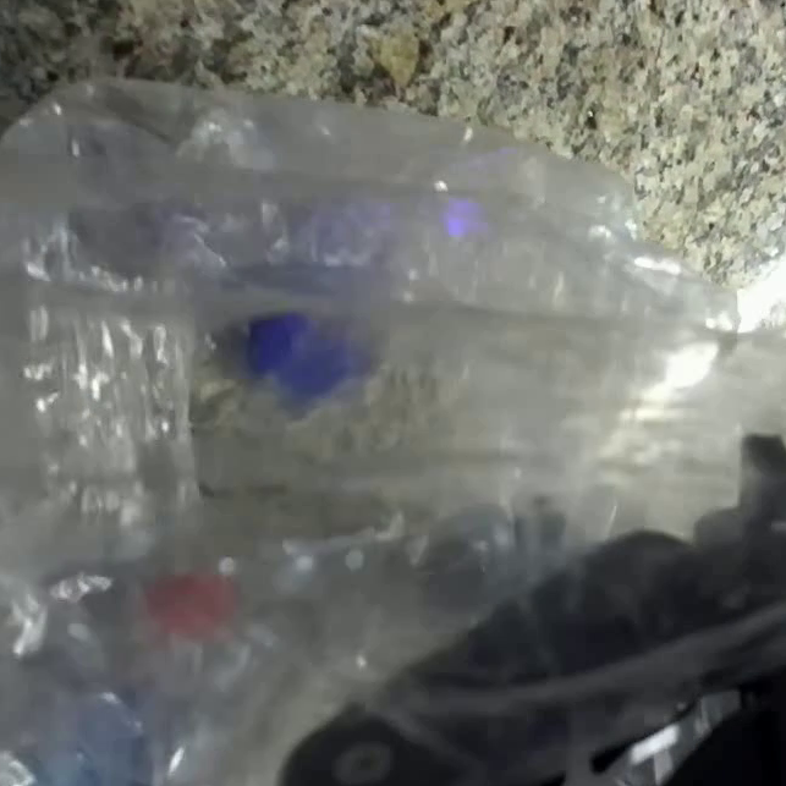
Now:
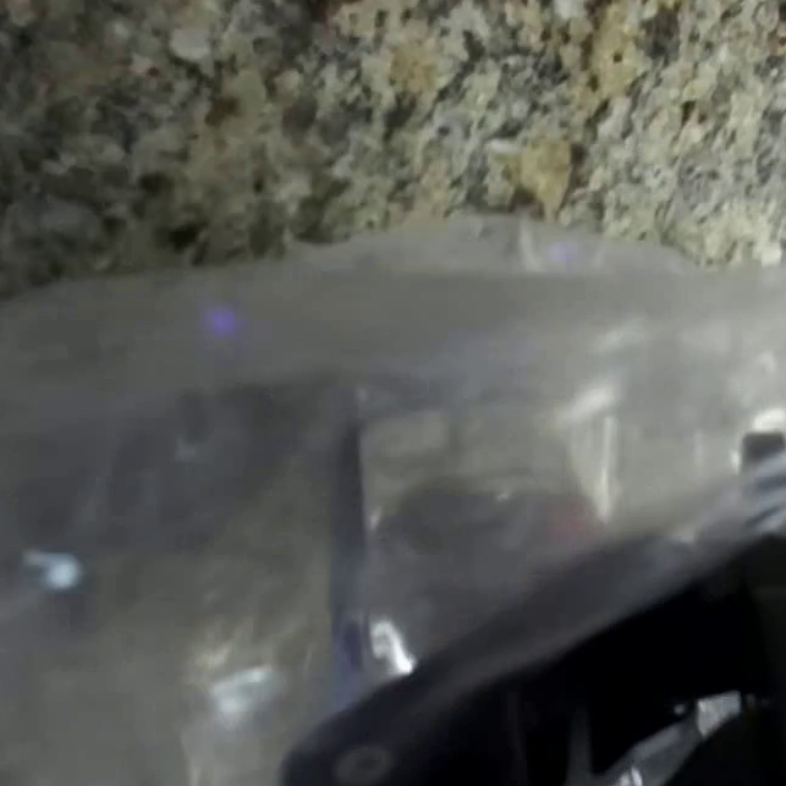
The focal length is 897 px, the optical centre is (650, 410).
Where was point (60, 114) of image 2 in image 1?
out of view
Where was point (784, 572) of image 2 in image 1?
on the gripper
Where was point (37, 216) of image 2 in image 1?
[17, 11]
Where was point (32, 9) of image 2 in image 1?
out of view
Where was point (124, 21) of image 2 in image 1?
out of view
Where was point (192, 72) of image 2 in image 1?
out of view
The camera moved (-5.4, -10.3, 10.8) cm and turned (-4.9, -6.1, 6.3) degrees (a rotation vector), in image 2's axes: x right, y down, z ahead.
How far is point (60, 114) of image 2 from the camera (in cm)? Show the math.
Match in image 1: out of view, so can't triangulate
Depth ≈ 23.4 cm
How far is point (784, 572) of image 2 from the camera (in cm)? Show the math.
Match in image 1: it moves with the camera, so can't triangulate
Depth ≈ 11.4 cm
